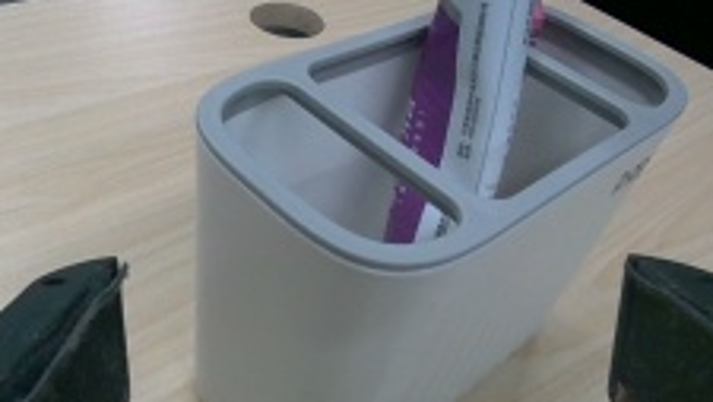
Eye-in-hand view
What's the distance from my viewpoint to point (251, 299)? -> About 17.2cm.
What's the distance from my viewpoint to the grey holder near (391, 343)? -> About 15.9cm.
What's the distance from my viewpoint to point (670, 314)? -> About 8.8cm.
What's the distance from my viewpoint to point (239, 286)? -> About 17.4cm.
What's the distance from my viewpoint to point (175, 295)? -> About 26.3cm.
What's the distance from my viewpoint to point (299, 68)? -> About 18.9cm.
